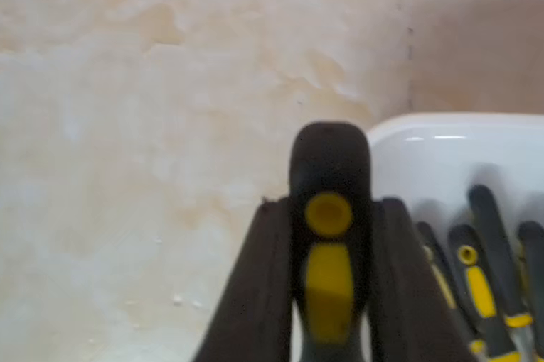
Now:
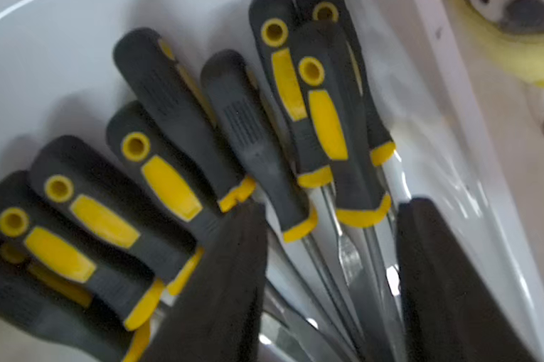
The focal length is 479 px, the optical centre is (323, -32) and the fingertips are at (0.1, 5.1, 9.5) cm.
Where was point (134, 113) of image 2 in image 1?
[469, 233]
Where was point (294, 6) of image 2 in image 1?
out of view
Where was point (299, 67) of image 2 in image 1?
out of view
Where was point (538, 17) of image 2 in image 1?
out of view
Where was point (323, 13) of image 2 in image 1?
out of view
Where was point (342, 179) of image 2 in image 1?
out of view
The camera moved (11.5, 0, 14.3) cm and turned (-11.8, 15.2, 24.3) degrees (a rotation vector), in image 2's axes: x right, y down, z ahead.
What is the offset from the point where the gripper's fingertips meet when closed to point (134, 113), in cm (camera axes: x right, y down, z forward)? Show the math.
Same point in image 1: (469, 233)
Lens distortion: small
Corrected for the turn = (469, 233) rotated by (11.8, -15.2, -24.3) degrees = (399, 60)
Disparity in x = 399 - 134 = 265 px
Pixels from centre = 399 - 323 = 76 px
Depth = (focal length * move right - pixels from centre * move ahead) / disparity = (479 * 11.5 - 76 * 14.3) / 265 = (5508.5 - 1086.8) / 265 = 4421.7 / 265 = 16.7 cm
Right of the camera: about -6.6 cm
Down from the camera: about 4.7 cm
Offset = (right, down, depth) - fingertips = (-6.6, 4.7, 16.7) - (0.1, 5.1, 9.5) = (-6.7, -0.4, 7.2) cm
Between the fingers? no
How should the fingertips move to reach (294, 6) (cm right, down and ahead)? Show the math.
Same point in image 1: out of view, so can't triangulate
Depth by eye: about 16.2 cm
Right of the camera = (x - centre x) * depth / focal length = (294 - 323) * 16.2 / 479 = -1.0 cm
Down from the camera = (y - centre y) * depth / focal length = (6 - (-32)) * 16.2 / 479 = 1.3 cm
Offset = (right, down, depth) - fingertips = (-1.0, 1.3, 16.2) - (0.1, 5.1, 9.5) = (-1.1, -3.8, 6.7) cm
Between the fingers? no
